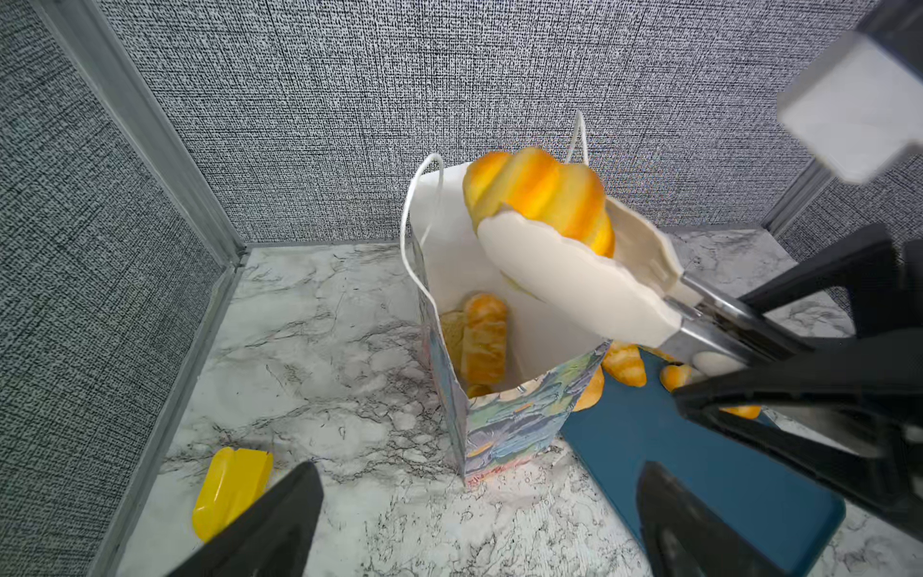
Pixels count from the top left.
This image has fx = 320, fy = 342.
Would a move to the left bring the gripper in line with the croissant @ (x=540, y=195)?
No.
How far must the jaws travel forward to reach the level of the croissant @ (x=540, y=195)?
Roughly 8.9 centimetres.
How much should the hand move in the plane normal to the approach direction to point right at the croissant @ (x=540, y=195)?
3.2 centimetres to the right, 6.0 centimetres up.
